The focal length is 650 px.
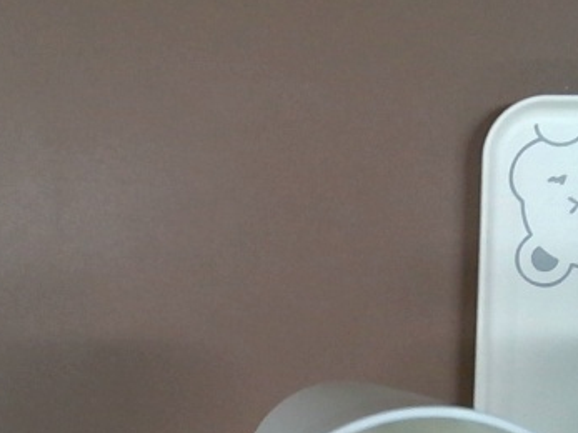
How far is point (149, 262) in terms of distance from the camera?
381 mm

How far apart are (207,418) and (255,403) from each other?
3.1cm

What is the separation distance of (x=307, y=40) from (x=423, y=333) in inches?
7.10

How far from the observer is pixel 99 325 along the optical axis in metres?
0.382

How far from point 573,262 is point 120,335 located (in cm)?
26.5

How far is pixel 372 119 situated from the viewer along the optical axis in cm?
37.7

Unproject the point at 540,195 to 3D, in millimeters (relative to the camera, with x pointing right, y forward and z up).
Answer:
(140, 365, 11)

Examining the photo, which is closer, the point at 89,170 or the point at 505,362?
the point at 505,362

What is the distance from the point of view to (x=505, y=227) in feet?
1.198

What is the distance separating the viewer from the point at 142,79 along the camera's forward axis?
15.19 inches

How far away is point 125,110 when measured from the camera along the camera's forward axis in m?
0.386

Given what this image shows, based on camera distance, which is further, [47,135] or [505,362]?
[47,135]

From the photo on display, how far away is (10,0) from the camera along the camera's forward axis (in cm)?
39.3

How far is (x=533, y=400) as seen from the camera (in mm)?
359

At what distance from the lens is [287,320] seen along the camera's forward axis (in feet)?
1.230

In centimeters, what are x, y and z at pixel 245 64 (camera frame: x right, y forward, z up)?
(-2.5, 38.2, 8.6)

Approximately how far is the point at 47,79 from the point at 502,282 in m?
0.290

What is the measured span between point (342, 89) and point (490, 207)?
0.351ft

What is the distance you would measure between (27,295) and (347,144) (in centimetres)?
21.2

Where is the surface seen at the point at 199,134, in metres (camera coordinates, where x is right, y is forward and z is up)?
(-0.053, 0.383, 0.047)
